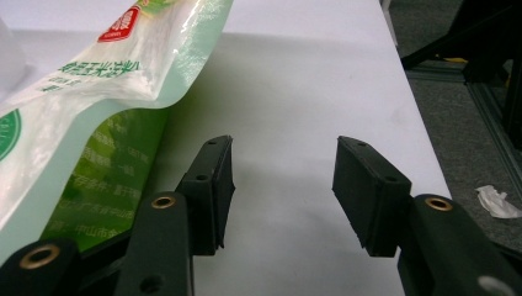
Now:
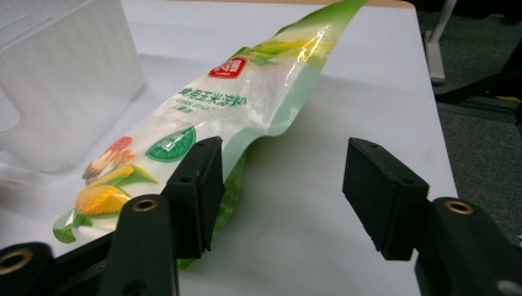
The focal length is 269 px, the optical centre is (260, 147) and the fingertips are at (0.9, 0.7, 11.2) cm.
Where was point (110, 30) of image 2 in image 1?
out of view
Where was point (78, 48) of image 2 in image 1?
out of view
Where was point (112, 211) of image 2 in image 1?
out of view
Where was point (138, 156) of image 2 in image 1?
out of view
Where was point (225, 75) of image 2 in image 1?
[116, 36]
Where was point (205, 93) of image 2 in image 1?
[92, 64]
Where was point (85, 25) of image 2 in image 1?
out of view
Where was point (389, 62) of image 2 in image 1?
[340, 14]
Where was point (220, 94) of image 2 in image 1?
[109, 62]
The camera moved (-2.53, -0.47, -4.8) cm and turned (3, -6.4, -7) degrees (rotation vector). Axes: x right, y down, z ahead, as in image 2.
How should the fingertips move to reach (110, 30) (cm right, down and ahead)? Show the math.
Match in image 1: out of view, so can't triangulate
Depth ≈ 20.5 cm
Right of the camera ≈ -11.6 cm
Down from the camera ≈ -9.1 cm
From the fingertips = (right, down, depth) - fingertips = (-11.6, -9.1, 20.5) - (0.9, 0.7, 11.2) = (-12.5, -9.8, 9.3) cm
Between the fingers? no
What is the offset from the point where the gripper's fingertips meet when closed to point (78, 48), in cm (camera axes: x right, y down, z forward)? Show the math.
Match in image 1: out of view, so can't triangulate
Depth ≈ 18.2 cm
Right of the camera ≈ -12.5 cm
Down from the camera ≈ -6.8 cm
From the fingertips = (right, down, depth) - fingertips = (-12.5, -6.8, 18.2) - (0.9, 0.7, 11.2) = (-13.4, -7.5, 7.0) cm
Between the fingers? no
